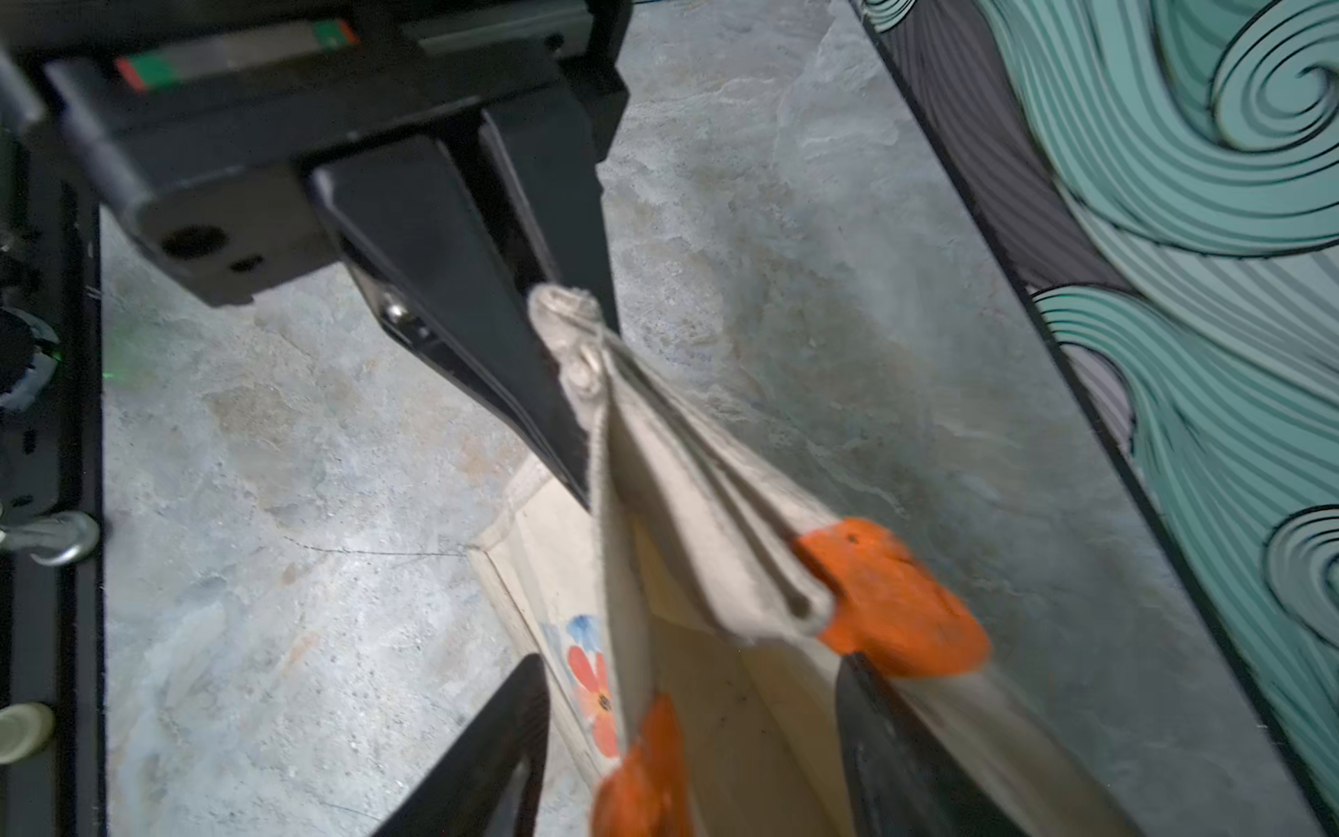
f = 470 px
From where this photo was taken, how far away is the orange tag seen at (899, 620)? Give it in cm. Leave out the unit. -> 8.4
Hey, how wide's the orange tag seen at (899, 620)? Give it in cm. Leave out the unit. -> 2.2
